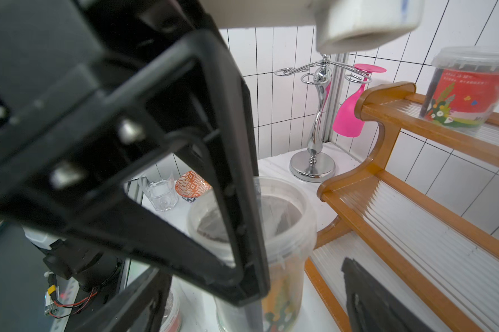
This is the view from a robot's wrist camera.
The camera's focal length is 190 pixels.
From the wrist cam's point of view, where is the container at (x=476, y=73) relative to the gripper's aim, horizontally and vertically? Use mm. A rough figure will do. Leave out the unit. Count right and down as positive. -> (197, -79)
How far in front of the tool tip does the container at (x=476, y=73) sit along the gripper's axis, ignoring sideways offset? Use mm. A rough figure will do. Leave out the unit. -> 125
